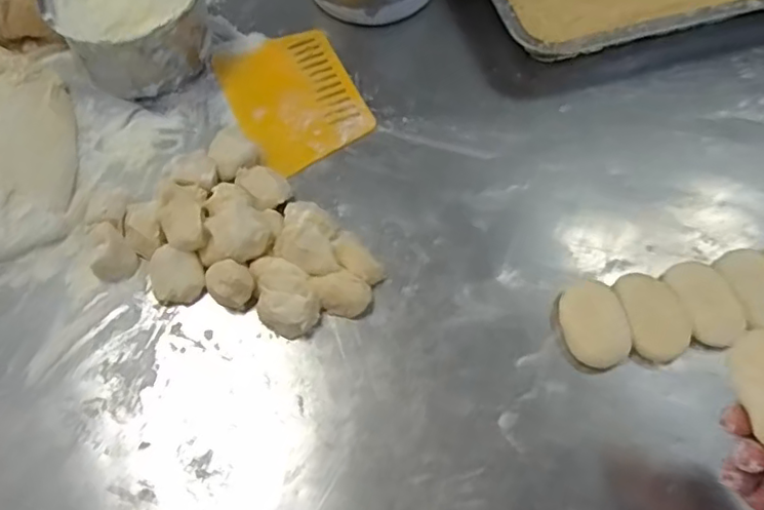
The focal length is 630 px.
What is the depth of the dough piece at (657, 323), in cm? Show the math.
Endpoints: (637, 273), (668, 362)
Real size ≈ 7.2 cm
Apparent size = sqrt((668 - 637)^2 + (362 - 273)^2) = 94 px
Depth = focal length * real size / apparent size = 630 * 7.2 / 94 = 48.3 cm
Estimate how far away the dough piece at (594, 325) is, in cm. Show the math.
Endpoints: (594, 281), (594, 369)
Real size ≈ 6.8 cm
Apparent size = 369 - 281 = 88 px
Depth = focal length * real size / apparent size = 630 * 6.8 / 88 = 48.7 cm
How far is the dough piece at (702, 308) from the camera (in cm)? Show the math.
Endpoints: (685, 262), (731, 345)
Real size ≈ 7.2 cm
Apparent size = sqrt((731 - 685)^2 + (345 - 262)^2) = 95 px
Depth = focal length * real size / apparent size = 630 * 7.2 / 95 = 47.7 cm
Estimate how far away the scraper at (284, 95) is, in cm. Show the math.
Endpoints: (263, 41), (327, 156)
Real size ≈ 12.8 cm
Apparent size = sqrt((327 - 263)^2 + (156 - 41)^2) = 132 px
Depth = focal length * real size / apparent size = 630 * 12.8 / 132 = 61.1 cm
